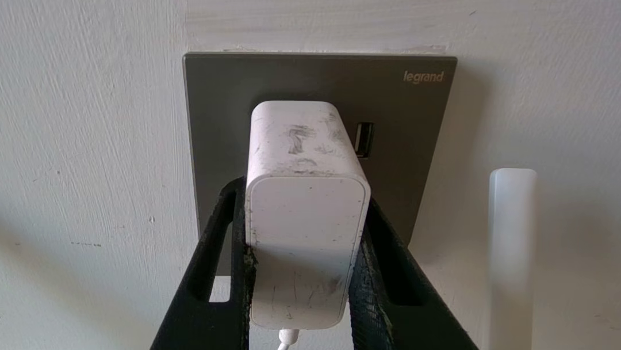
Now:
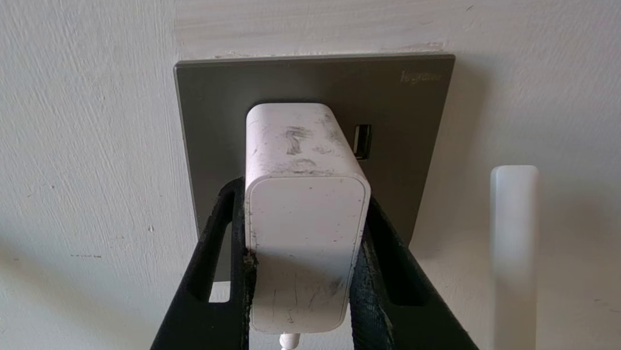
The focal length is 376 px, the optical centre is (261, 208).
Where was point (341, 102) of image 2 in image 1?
[344, 100]
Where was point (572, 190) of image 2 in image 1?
[572, 201]
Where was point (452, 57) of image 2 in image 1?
[454, 59]
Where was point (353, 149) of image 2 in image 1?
[355, 147]
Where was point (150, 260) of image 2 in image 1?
[150, 251]
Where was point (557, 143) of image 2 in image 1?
[557, 151]
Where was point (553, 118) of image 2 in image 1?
[553, 126]
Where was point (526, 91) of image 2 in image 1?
[527, 98]
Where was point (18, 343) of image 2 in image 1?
[13, 330]
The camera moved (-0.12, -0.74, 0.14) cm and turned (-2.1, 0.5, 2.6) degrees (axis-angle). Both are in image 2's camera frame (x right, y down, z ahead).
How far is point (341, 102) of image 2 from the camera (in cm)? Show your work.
Same point in image 1: (344, 100)
Lens distortion: small
With the camera's turn undone = (344, 100) rotated by (2.1, -0.5, -2.6) degrees = (336, 81)
Shift in y = 81 - 102 = -21 px
Pixels from centre = 81 - 208 = -127 px
Depth = (focal length * move down - pixels from centre * move ahead) / shift = (376 * (-0.74) - (-127) * 0.14) / (-21) = (-278.24 - (-17.78)) / (-21) = -260.46 / (-21) = 12.4 cm
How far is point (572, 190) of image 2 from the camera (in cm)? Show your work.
Same point in image 1: (572, 201)
Lens distortion: small
With the camera's turn undone = (572, 201) rotated by (2.1, -0.5, -2.6) degrees = (566, 173)
Shift in y = 173 - 190 = -17 px
Pixels from centre = 173 - 208 = -35 px
Depth = (focal length * move down - pixels from centre * move ahead) / shift = (376 * (-0.74) - (-35) * 0.14) / (-17) = (-278.24 - (-4.9)) / (-17) = -273.34 / (-17) = 16.1 cm
